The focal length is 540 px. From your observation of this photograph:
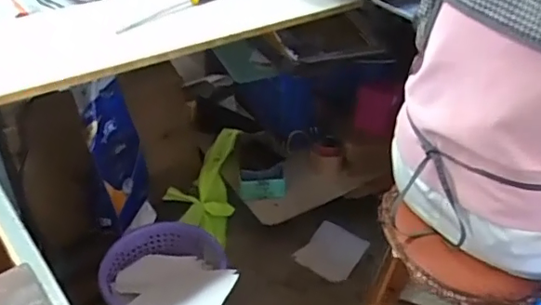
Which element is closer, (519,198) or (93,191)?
(519,198)

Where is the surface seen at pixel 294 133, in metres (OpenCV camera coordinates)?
(0.083, -0.066, 1.893)

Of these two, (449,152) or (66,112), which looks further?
(66,112)

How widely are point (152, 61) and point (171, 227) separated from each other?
52.7 centimetres

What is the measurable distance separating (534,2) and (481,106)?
15.1 centimetres

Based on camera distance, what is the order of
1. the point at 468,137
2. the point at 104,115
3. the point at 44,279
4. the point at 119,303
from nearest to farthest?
1. the point at 44,279
2. the point at 468,137
3. the point at 119,303
4. the point at 104,115

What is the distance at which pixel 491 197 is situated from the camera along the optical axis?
788 millimetres

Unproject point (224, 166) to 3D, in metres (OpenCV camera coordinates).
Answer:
(-0.149, 0.047, 1.760)

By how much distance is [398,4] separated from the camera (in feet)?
3.607

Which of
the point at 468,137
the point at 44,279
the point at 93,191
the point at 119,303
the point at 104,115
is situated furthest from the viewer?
the point at 93,191

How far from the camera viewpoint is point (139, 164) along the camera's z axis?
152.6 centimetres

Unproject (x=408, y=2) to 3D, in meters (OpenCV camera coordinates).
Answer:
(0.270, -0.294, 1.063)

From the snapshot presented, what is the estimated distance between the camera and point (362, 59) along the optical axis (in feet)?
5.284

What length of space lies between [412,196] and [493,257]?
15.6 cm

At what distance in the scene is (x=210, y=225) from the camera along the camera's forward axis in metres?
1.679

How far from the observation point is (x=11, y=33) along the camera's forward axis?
1.273 m

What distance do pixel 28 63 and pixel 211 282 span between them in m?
0.691

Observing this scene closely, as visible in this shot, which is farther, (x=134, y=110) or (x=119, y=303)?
(x=134, y=110)

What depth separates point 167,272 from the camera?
4.462 feet

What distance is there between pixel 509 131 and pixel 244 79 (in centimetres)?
104.1

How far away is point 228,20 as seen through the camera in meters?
1.413

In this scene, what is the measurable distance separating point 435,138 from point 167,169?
1.131m

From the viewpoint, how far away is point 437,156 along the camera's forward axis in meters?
0.833
